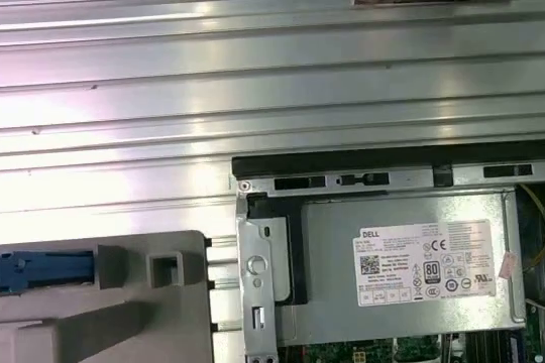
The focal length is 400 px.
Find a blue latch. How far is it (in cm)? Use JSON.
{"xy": [18, 271], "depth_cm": 23.9}
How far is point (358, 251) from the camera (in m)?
0.219
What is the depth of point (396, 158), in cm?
20.9
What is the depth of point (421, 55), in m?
0.385
